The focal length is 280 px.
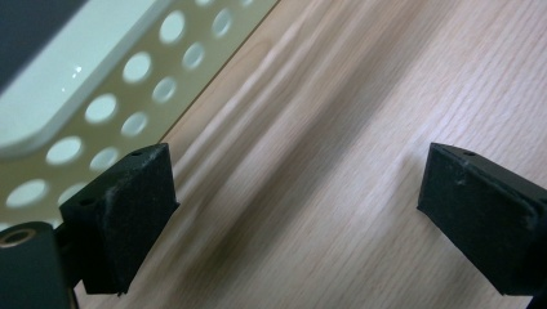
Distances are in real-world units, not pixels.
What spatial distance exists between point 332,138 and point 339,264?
1.85 inches

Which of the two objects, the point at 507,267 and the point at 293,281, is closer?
the point at 507,267

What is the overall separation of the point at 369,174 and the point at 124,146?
0.087 m

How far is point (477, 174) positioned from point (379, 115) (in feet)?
0.148

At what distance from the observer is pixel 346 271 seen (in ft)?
0.330

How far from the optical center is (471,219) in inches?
2.84

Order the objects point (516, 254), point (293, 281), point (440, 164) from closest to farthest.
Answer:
1. point (516, 254)
2. point (440, 164)
3. point (293, 281)

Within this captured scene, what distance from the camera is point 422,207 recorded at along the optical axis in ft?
0.329

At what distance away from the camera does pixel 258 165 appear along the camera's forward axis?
0.364ft

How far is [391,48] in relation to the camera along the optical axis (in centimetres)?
11.3

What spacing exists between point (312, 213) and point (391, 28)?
8.1 cm

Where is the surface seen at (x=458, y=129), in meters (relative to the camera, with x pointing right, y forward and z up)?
(0.069, 0.104, 0.010)

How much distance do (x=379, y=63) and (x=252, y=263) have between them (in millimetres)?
93

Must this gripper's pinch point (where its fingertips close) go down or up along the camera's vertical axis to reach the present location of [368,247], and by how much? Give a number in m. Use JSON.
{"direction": "down", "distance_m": 0.026}

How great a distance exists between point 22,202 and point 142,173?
0.034m

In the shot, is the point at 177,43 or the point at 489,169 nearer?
the point at 489,169

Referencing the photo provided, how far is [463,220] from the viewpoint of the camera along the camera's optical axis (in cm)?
7.4

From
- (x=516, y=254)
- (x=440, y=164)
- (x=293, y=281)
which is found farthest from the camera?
(x=293, y=281)

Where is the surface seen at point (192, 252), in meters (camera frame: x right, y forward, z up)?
(-0.031, 0.108, -0.038)

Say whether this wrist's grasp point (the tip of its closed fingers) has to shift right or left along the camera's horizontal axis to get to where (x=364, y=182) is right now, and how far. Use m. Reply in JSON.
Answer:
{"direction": "right", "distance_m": 0.024}

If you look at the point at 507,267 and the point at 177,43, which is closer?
the point at 507,267

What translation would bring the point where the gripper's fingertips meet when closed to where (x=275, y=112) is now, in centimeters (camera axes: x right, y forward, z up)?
(-0.9, 0.0, 2.5)

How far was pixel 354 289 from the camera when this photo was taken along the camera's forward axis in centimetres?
9.9

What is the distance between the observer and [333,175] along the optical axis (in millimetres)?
107

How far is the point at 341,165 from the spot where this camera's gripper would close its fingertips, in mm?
18

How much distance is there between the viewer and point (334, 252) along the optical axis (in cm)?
10.2

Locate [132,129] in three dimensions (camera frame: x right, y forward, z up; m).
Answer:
(-0.047, 0.093, 0.008)
